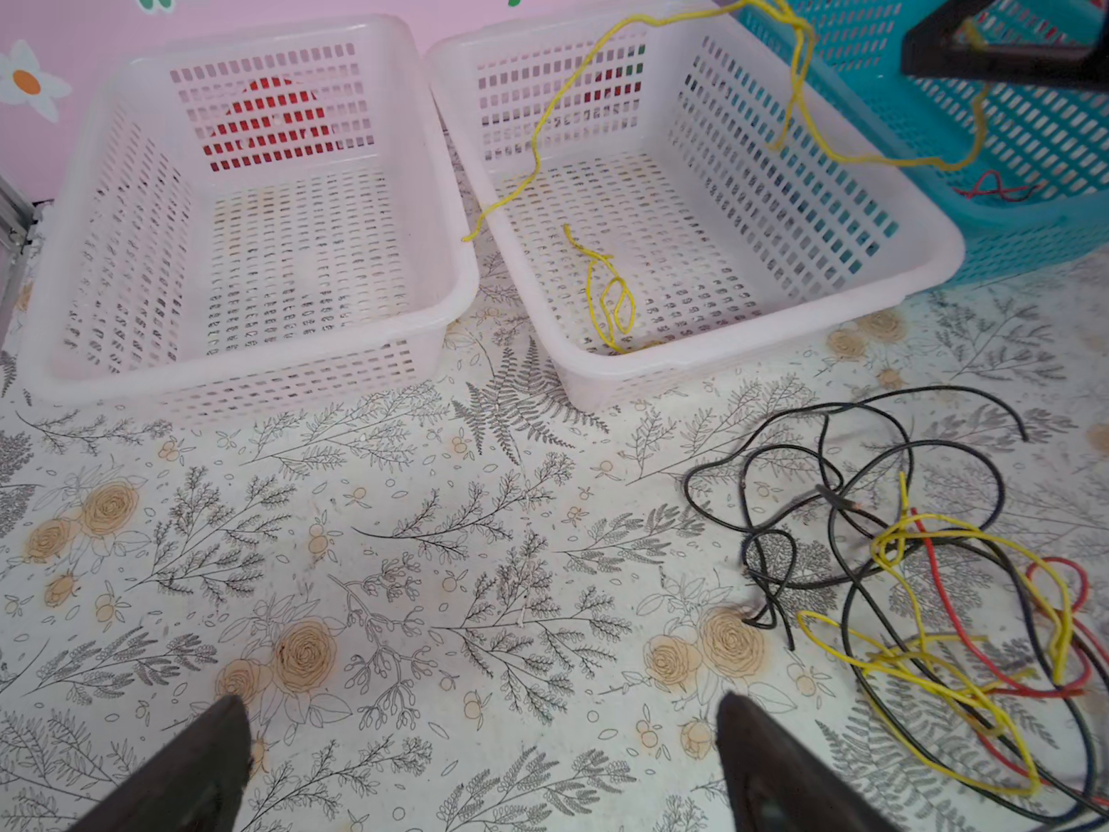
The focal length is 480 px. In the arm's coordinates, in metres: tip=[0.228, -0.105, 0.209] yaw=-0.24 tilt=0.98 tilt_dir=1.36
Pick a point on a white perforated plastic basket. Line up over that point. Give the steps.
White perforated plastic basket: pixel (257, 277)
Where the gripper would land: (497, 733)
Error right in the picture ≈ -0.205 m
Error up in the picture ≈ 0.334 m
Picture right, in the arm's axes = (cos(yaw), sin(yaw)) = (cos(-0.24), sin(-0.24)) = (0.971, -0.238)
Picture up, in the arm's axes = (-sin(yaw), cos(yaw)) = (0.238, 0.971)
Move = error right · picture right + error up · picture up = -0.205 · (0.971, -0.238) + 0.334 · (0.238, 0.971) = (-0.120, 0.373) m
New position = tip + move = (0.228, -0.105) + (-0.120, 0.373) = (0.108, 0.268) m
Distance to move = √((-0.120)² + 0.373²) = 0.392 m
Lined up before moving (within 0.02 m)? 0.392 ≥ 0.02, so no
